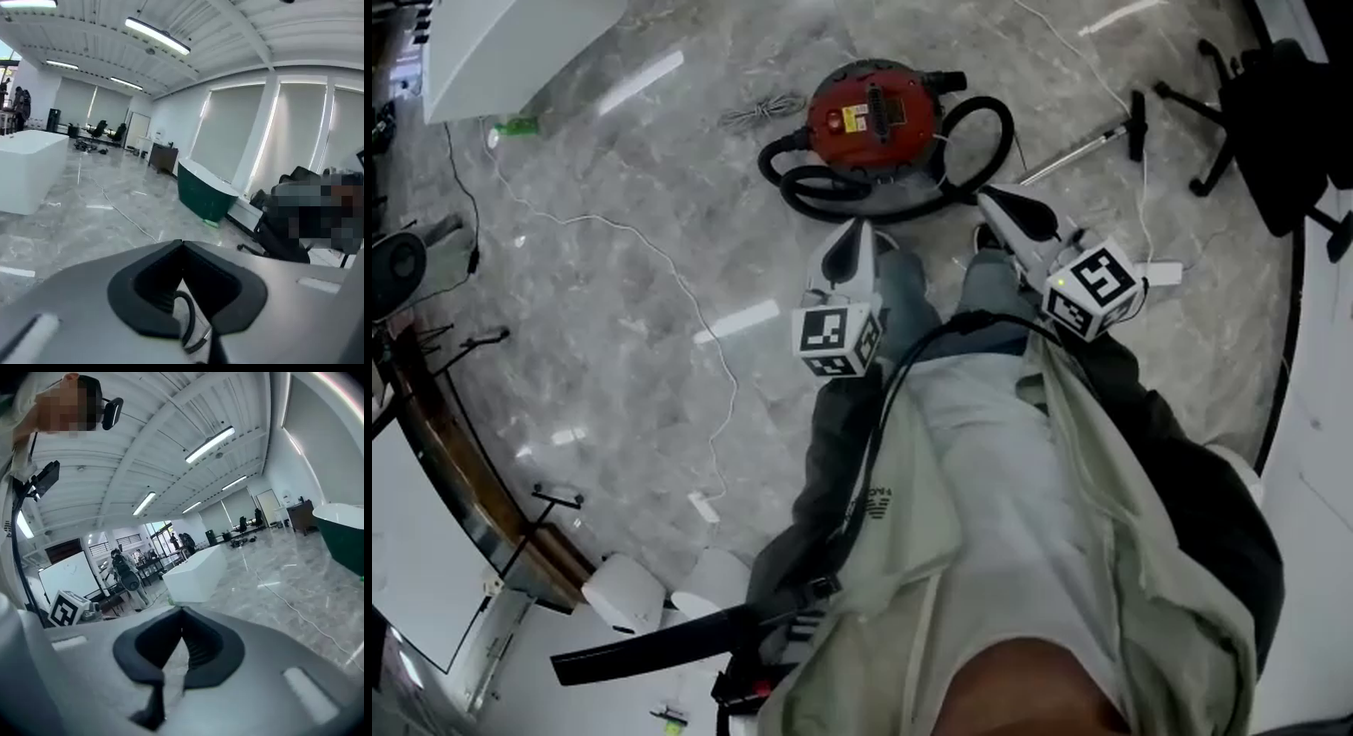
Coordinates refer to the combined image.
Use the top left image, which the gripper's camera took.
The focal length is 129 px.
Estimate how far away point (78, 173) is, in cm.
192.0
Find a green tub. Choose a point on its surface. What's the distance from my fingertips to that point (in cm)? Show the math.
Where the fingertips would meet: at (190, 237), depth ≈ 11.0 cm
Green tub: at (209, 187), depth ≈ 174.3 cm
Forward = object depth - fingertip depth = 174.3 - 11.0 = 163.3 cm
Right of the fingertips ≈ 37.2 cm
Down from the fingertips ≈ 8.8 cm
Distance = √(forward² + right² + down²) = √(163.3² + 37.2² + 8.8²) = 167.7 cm
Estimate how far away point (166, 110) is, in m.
4.692
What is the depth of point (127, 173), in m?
2.746
